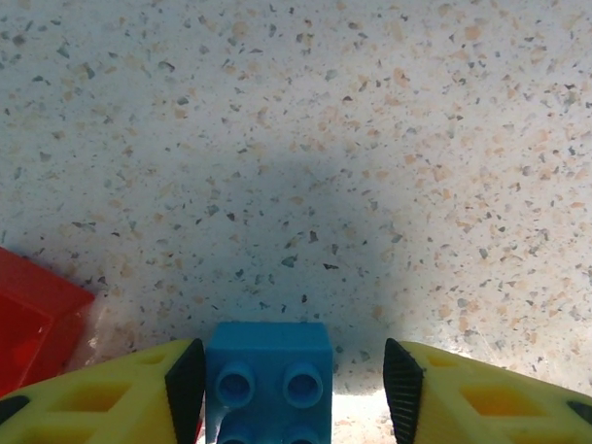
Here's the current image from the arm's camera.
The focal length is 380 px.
1. Give me the depth of the spot at pixel x=376, y=43. A rough figure will do.
Roughly 11 cm from the viewpoint.
2. What depth would a depth sensor at the camera report for the red brick near x=23, y=324? A rough figure will do.
Roughly 9 cm.
3. Please compute the straight-line distance between the red brick near x=23, y=324 and the spot at pixel x=47, y=200. A rough figure will do.
That's roughly 4 cm.
4. So how far away from us is the spot at pixel x=47, y=200 in this picture? A rough figure will do.
The camera is 11 cm from the spot at pixel x=47, y=200.
